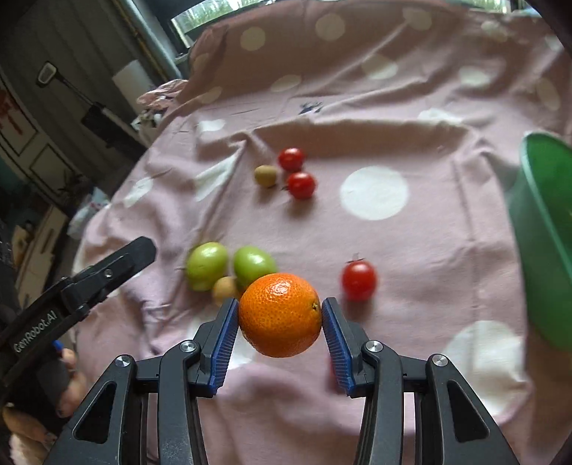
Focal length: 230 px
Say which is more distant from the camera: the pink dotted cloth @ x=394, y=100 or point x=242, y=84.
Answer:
point x=242, y=84
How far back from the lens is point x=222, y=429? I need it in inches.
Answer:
about 4.5 inches
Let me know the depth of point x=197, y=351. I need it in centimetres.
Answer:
about 7.1 centimetres
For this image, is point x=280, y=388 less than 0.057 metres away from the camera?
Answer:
nope
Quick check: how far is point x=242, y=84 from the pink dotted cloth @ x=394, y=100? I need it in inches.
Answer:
about 13.9 inches
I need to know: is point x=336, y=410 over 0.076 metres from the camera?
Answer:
yep
